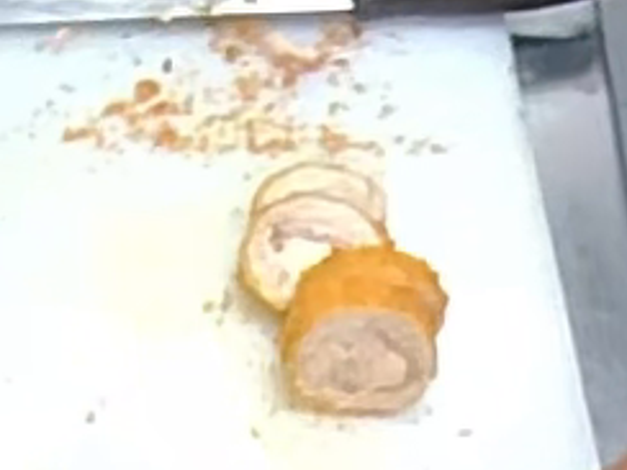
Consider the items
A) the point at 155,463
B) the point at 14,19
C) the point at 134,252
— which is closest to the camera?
the point at 155,463

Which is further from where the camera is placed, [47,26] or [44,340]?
[47,26]

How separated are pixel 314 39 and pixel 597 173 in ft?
0.444

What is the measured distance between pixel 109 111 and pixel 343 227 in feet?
0.380

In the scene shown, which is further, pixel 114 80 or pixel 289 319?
pixel 114 80

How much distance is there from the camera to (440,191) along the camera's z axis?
61.7cm

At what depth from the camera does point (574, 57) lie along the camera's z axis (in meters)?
0.712

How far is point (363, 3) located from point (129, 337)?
20.4 cm

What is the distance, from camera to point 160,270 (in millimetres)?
561

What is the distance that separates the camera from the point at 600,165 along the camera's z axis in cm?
66.4

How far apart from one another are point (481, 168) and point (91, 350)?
7.53 inches

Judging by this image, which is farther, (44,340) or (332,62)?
(332,62)

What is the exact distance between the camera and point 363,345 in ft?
1.698

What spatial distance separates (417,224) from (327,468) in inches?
4.93

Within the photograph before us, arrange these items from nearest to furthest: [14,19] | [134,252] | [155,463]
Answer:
[155,463] < [134,252] < [14,19]

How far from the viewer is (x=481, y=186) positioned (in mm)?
623

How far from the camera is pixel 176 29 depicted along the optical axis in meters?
0.634

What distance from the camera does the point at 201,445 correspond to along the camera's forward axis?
1.683 ft

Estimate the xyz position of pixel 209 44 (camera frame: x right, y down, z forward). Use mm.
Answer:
(-44, -81, 635)

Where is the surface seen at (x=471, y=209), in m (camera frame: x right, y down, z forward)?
(0.064, -0.010, 0.615)

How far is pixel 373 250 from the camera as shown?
527mm

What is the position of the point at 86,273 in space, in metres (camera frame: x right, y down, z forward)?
(-0.085, 0.014, 0.554)

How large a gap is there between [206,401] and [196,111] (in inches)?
5.53
